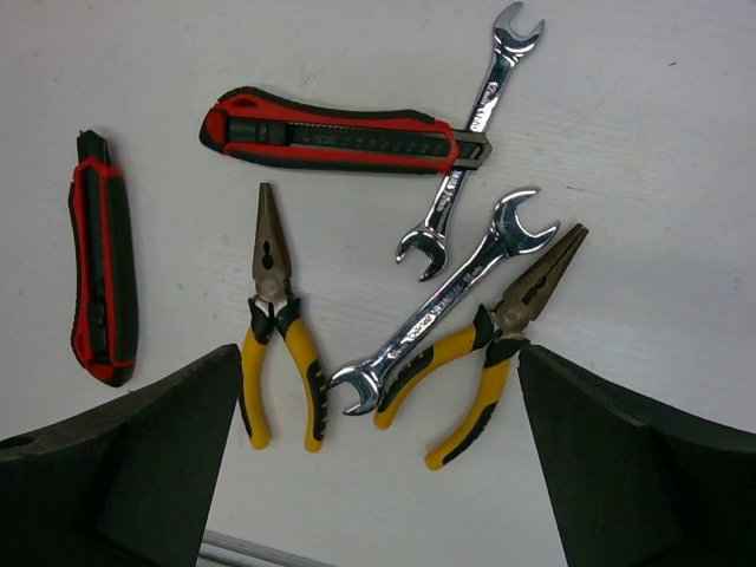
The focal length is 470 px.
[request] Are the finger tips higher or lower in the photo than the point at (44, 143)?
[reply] lower
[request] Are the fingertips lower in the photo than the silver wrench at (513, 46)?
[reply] yes
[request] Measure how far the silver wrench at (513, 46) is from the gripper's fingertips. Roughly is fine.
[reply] roughly 18 centimetres
